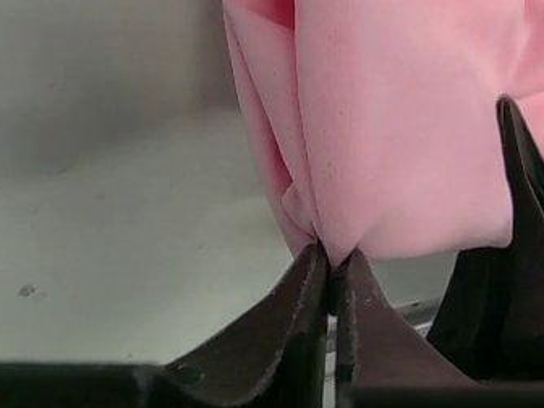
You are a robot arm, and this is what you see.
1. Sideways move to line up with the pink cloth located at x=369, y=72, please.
right by 0.7cm
